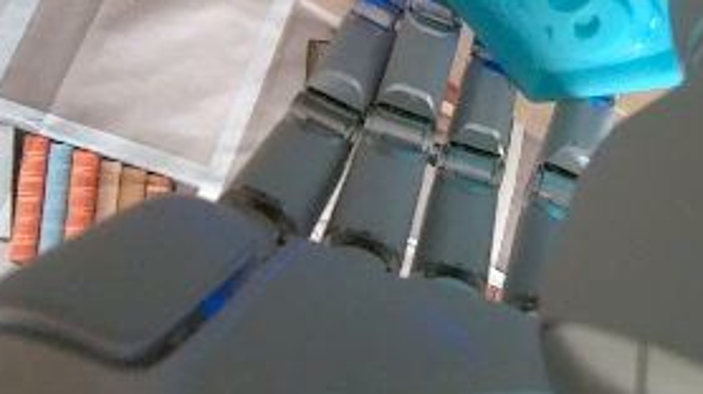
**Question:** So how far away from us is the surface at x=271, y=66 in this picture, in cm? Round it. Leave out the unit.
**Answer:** 60

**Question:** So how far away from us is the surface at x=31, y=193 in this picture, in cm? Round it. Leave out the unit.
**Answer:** 55

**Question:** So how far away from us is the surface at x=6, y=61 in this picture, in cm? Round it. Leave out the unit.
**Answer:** 55

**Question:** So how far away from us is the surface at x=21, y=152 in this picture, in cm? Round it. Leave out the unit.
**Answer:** 55

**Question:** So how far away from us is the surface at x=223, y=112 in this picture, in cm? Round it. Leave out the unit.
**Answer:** 59

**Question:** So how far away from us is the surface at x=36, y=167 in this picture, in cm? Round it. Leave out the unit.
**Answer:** 55

